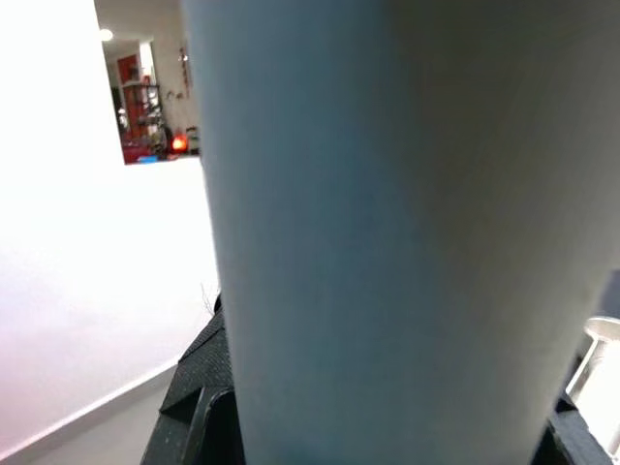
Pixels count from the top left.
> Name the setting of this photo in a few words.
Indoors, beside a white wall
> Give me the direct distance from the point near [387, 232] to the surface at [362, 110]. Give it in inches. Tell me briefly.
approx 0.5 in
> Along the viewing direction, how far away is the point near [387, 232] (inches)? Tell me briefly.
About 1.8 in from the camera.
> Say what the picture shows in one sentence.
The picture shows a close-up of a large, smooth blue-grey cylindrical object between black gripper parts in an indoor space with a white wall.
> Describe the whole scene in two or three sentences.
A smooth, blue-grey, roughly cylindrical object fills the middle of the view, with black gripper parts visible on either side of it. Behind it on the left is a bright white wall with an opening that shows a room with red items and dark shelving. A pale object with a rounded rim is partly visible at the right edge.
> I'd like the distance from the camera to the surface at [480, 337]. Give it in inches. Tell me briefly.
Close to 2.0 in.
